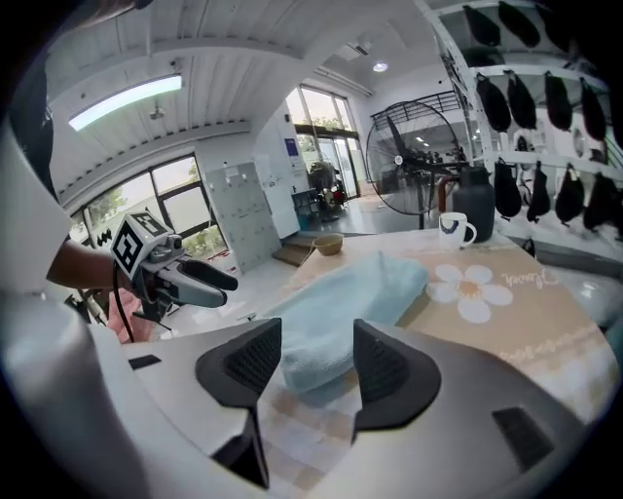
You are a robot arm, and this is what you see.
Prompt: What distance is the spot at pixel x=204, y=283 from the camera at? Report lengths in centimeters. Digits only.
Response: 17.2

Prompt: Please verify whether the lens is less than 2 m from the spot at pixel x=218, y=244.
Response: no

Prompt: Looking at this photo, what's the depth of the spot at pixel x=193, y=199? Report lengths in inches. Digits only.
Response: 92.7

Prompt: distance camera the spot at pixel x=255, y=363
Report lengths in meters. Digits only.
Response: 0.062

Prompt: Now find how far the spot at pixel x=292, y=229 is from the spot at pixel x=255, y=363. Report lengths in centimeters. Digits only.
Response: 307.1

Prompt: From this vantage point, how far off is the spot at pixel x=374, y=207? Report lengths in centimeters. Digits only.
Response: 332.2

